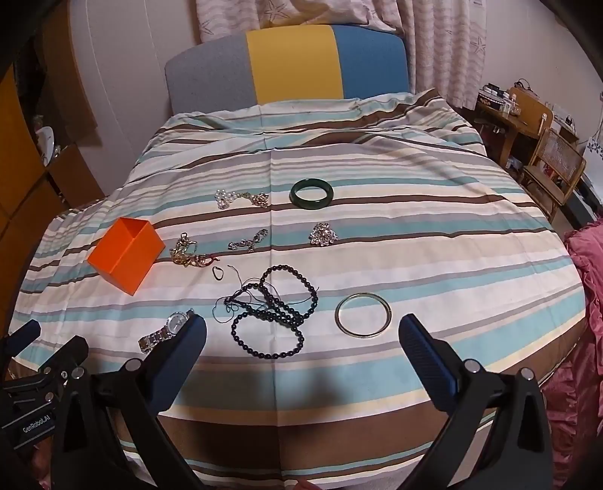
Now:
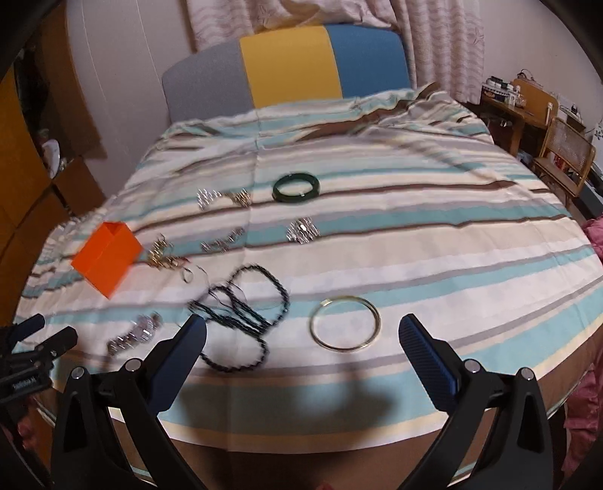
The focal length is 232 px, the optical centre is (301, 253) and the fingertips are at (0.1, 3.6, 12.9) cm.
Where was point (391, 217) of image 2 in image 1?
[396, 226]
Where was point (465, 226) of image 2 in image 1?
[457, 236]
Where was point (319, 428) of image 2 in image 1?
[349, 399]
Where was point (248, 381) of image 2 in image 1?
[291, 365]
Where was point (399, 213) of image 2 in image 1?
[403, 222]
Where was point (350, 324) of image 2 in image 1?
[368, 316]
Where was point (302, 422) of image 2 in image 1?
[336, 395]
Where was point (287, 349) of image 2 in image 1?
[319, 337]
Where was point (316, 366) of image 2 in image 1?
[344, 350]
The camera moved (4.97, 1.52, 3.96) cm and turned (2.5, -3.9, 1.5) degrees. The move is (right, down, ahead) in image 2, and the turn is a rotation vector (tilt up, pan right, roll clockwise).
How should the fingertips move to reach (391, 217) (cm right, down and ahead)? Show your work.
In image 1: (396, 226)
Lens distortion: too large to triangulate
Depth ≈ 28.1 cm
Right of the camera ≈ 11.6 cm
Down from the camera ≈ -4.6 cm
Offset = (right, down, depth) - fingertips = (11.6, -4.6, 28.1) - (0.1, 3.6, 12.9) = (11.5, -8.2, 15.2) cm
Would the fingertips close on that exact spot? no
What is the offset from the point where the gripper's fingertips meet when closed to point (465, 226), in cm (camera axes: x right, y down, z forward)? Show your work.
In image 1: (457, 236)
Lens distortion: too large to triangulate
Depth ≈ 25.2 cm
Right of the camera ≈ 21.9 cm
Down from the camera ≈ -3.6 cm
Offset = (right, down, depth) - fingertips = (21.9, -3.6, 25.2) - (0.1, 3.6, 12.9) = (21.8, -7.2, 12.3) cm
Would the fingertips close on that exact spot? no
